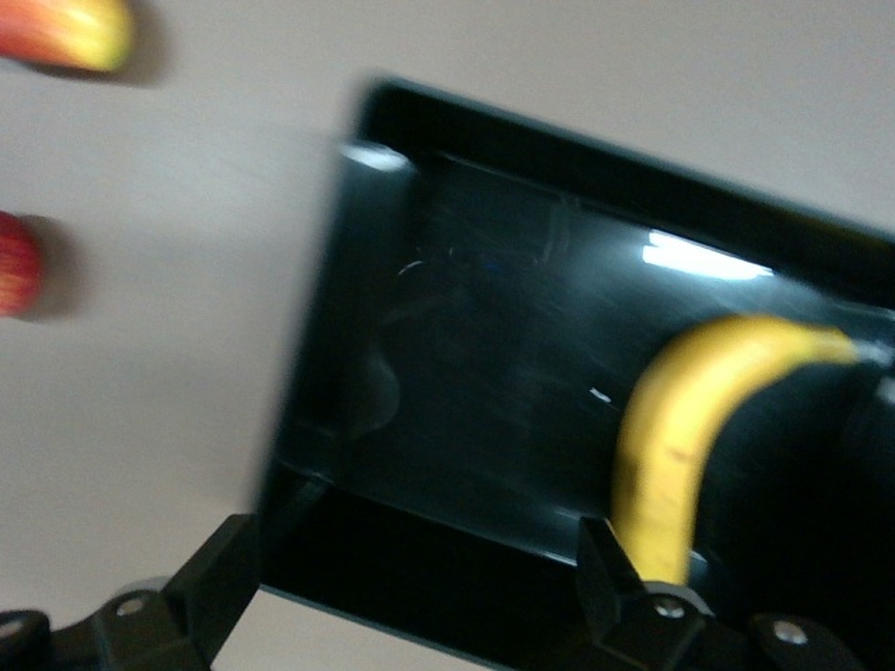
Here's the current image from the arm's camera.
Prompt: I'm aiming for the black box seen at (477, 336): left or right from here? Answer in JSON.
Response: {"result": "right"}

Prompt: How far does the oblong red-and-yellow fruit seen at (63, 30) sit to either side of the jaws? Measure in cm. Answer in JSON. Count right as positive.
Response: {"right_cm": -19.4}

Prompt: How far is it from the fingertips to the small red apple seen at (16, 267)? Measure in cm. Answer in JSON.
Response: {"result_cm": 31.5}

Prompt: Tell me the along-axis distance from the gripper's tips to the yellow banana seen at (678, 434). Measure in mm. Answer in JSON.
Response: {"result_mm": 127}

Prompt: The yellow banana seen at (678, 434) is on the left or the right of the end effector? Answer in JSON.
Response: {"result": "right"}

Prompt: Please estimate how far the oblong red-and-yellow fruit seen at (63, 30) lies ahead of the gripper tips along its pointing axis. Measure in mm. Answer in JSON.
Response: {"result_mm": 138}

